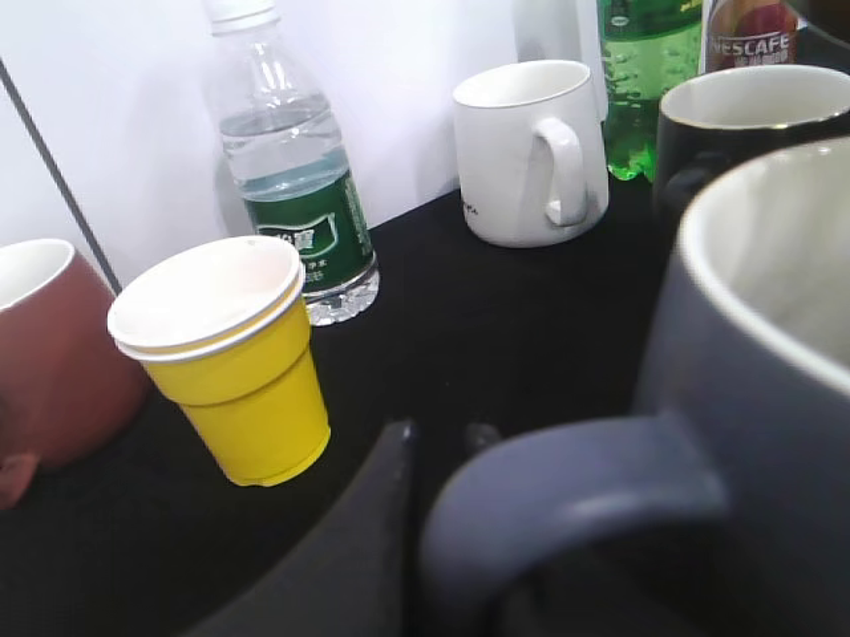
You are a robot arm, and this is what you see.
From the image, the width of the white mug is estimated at 8.7 cm.
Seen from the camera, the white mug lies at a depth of 36.0 cm.
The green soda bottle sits 40.2 cm from the camera.
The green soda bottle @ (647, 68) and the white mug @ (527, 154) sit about 10.9 cm from each other.
